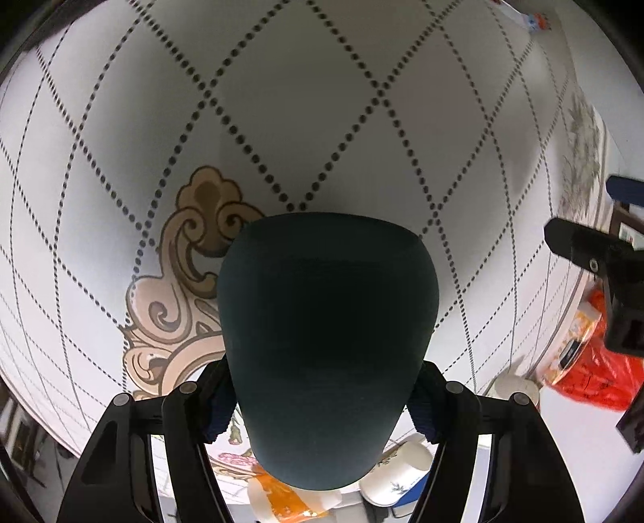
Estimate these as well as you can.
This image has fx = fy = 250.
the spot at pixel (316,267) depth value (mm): 68
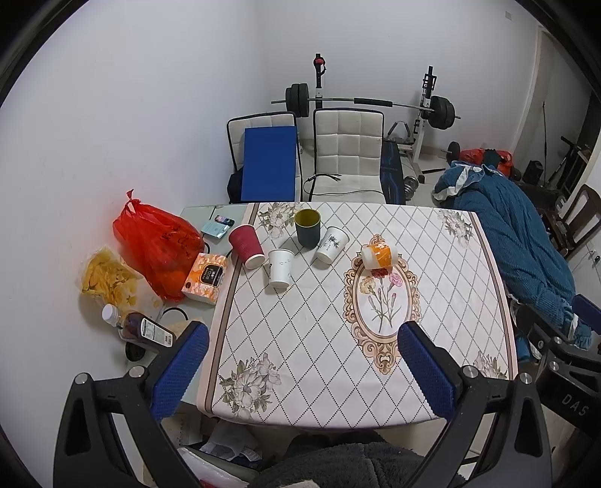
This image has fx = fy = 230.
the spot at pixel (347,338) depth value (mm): 519
